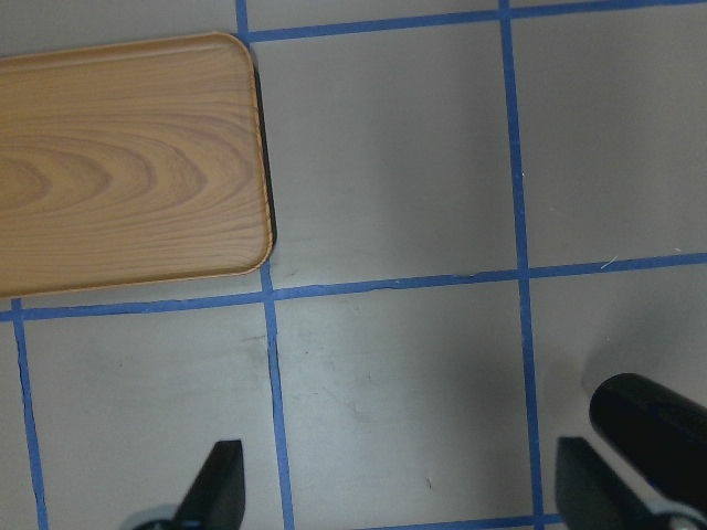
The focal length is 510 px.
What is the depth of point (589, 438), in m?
0.490
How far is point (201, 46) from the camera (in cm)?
47.2
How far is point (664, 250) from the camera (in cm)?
48.0
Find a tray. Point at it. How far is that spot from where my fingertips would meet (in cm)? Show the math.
Where the fingertips would meet: pixel (396, 450), depth ≈ 16.0 cm
Tray: pixel (134, 171), depth ≈ 48.0 cm
Forward = object depth − fingertip depth = 48.0 − 16.0 = 32.0 cm
Right of the fingertips ≈ -22.3 cm
Down from the fingertips ≈ -14.5 cm
Total distance = √(forward² + right² + down²) = √(32.0² + (-22.3)² + (-14.5)²) = 41.6 cm
